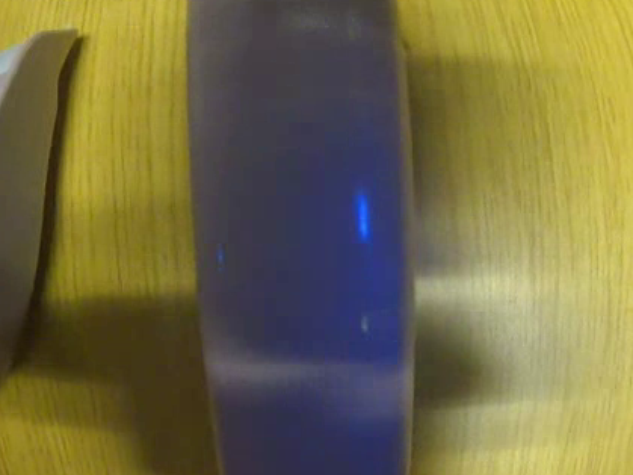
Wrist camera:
[request] Estimate depth: the surface at (591, 40).
[reply] 114 mm.
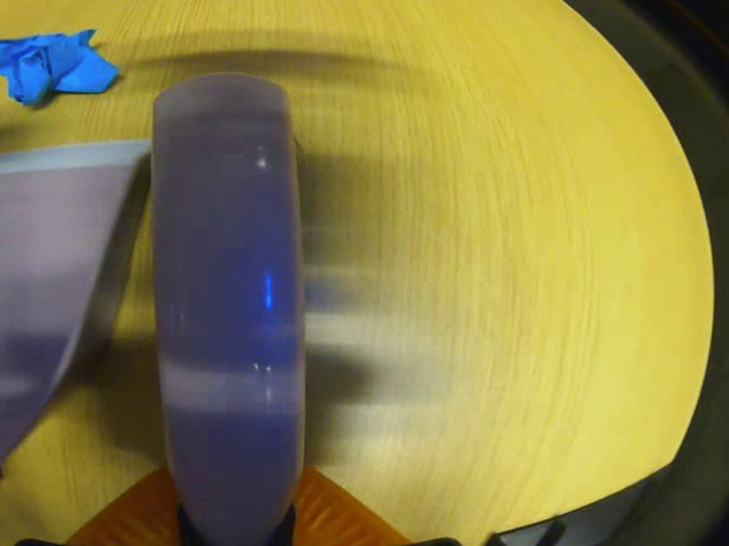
[request] Estimate depth: the surface at (217, 186).
[reply] 74 mm.
